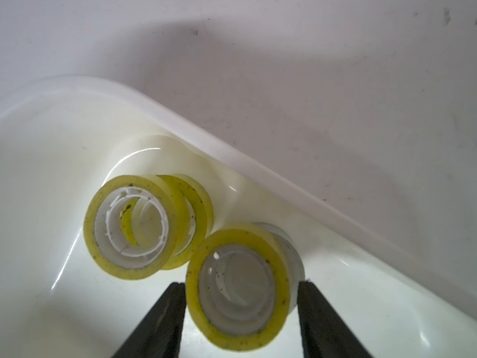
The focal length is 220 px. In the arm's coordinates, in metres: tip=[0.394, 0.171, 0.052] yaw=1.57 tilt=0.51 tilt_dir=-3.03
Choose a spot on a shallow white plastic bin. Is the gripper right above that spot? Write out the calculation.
Shallow white plastic bin: at (8, 245)
Going straight down, the gripper lands at: (242, 282)
Error right in the image ≈ -0.113 m
Error up in the image ≈ 0.014 m
Image right, in the arm's axes = (cos(yaw), sin(yaw)) = (cos(1.57), sin(1.57)) = (0.001, 1.000)
Image up, in the arm's axes = (-sin(yaw), cos(yaw)) = (-1.000, 0.001)
Move = error right · image right + error up · image up = -0.113 · (0.001, 1.000) + 0.014 · (-1.000, 0.001) = (-0.014, -0.113) m
Target = tip + move = (0.394, 0.171) + (-0.014, -0.113) = (0.380, 0.058) m
Distance to move = √((-0.014)² + (-0.113)²) = 0.114 m
Lined up (within 0.02 m)? 0.114 ≥ 0.02, so no
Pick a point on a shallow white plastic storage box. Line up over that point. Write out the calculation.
Shallow white plastic storage box: at (26, 108)
Going straight down, the gripper lands at: (242, 282)
Error right in the image ≈ -0.074 m
Error up in the image ≈ 0.068 m
Image right, in the arm's axes = (cos(yaw), sin(yaw)) = (cos(1.57), sin(1.57)) = (0.001, 1.000)
Image up, in the arm's axes = (-sin(yaw), cos(yaw)) = (-1.000, 0.001)
Move = error right · image right + error up · image up = -0.074 · (0.001, 1.000) + 0.068 · (-1.000, 0.001) = (-0.068, -0.074) m
Target = tip + move = (0.394, 0.171) + (-0.068, -0.074) = (0.326, 0.097) m
Distance to move = √((-0.068)² + (-0.074)²) = 0.100 m
Lined up already (within 0.02 m)? 0.100 ≥ 0.02, so no
